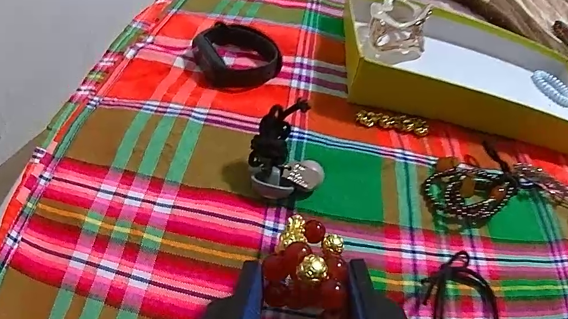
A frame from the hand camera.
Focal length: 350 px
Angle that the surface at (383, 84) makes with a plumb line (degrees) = 2
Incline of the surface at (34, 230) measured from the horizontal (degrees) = 0
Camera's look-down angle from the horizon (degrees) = 47
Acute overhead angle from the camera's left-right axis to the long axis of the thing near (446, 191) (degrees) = 6
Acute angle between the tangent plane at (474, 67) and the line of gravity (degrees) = 89
